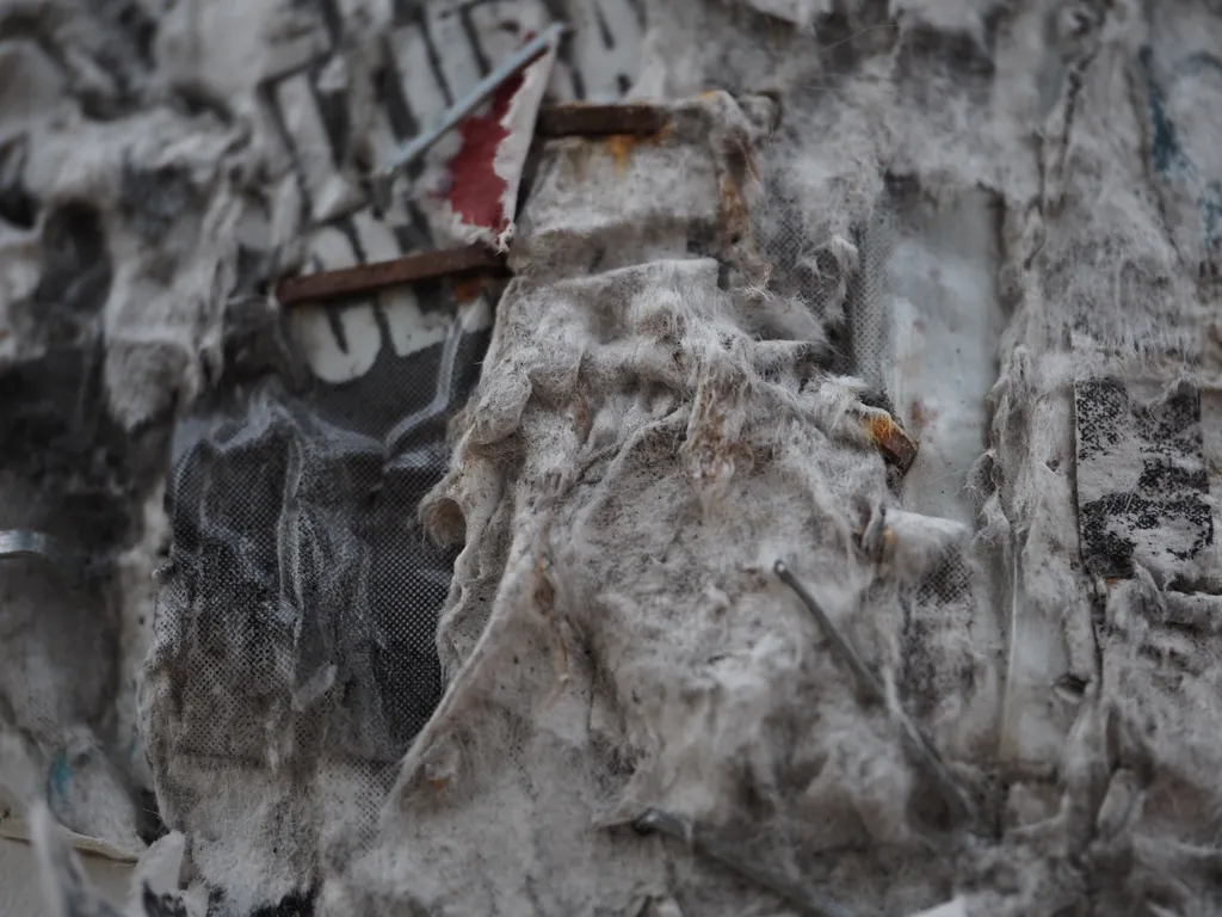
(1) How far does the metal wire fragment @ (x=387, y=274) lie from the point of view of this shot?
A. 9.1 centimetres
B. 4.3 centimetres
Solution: A.
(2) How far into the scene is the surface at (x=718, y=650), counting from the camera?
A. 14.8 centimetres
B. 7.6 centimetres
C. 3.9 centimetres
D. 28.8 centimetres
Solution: B.
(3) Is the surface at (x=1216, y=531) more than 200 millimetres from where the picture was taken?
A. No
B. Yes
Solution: A.
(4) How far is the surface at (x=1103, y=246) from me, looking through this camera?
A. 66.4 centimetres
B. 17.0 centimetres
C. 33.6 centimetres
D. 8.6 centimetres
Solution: D.
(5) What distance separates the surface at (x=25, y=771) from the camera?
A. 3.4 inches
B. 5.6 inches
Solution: A.
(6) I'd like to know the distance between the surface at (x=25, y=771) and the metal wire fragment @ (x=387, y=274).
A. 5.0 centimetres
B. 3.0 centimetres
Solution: B.
